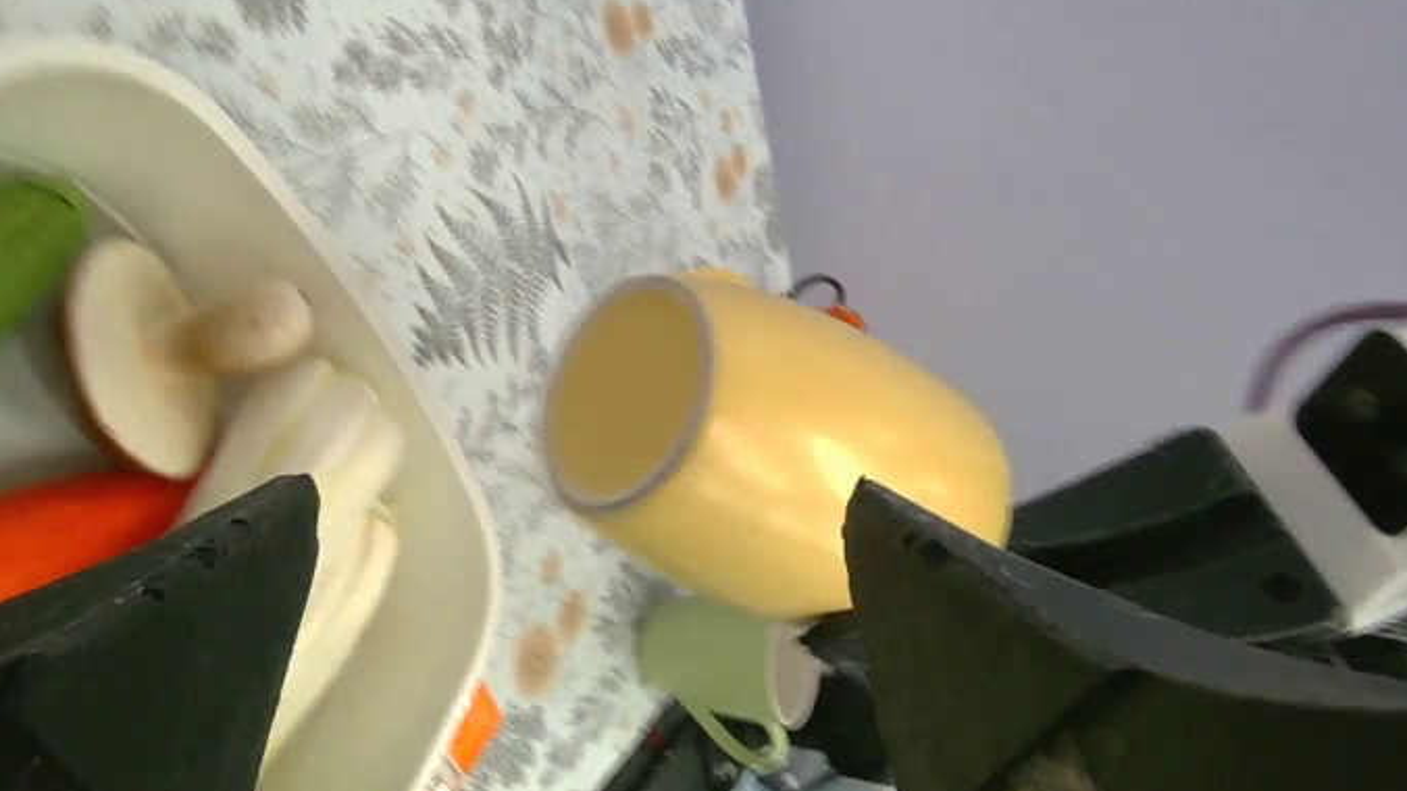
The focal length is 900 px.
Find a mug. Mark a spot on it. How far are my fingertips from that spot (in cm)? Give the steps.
Where the fingertips would meet: pixel (571, 495), depth ≈ 14.9 cm
Mug: pixel (725, 658), depth ≈ 58.5 cm
Ahead = object depth - fingertip depth = 58.5 - 14.9 = 43.6 cm
Right of the fingertips ≈ 9.4 cm
Down from the fingertips ≈ 16.2 cm
Distance = √(ahead² + right² + down²) = √(43.6² + 9.4² + 16.2²) = 47.5 cm
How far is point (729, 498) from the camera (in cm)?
18.2
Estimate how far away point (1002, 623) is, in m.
0.090
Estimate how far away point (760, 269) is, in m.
0.820
